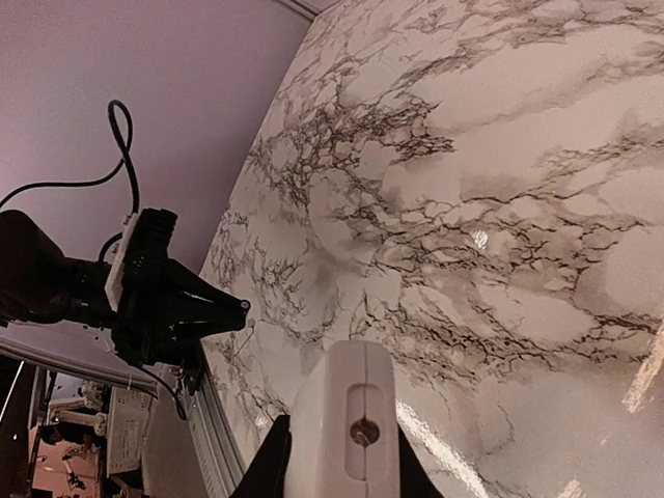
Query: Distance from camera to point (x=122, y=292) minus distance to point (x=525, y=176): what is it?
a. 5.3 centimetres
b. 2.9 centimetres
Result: a
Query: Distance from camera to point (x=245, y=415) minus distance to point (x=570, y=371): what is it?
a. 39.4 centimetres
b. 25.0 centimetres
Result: b
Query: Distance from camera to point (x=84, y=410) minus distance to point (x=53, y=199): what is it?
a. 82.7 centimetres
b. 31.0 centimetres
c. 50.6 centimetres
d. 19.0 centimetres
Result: c
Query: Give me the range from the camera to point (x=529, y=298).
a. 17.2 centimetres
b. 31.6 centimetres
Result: a
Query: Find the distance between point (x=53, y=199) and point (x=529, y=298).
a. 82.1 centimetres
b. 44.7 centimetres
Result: a
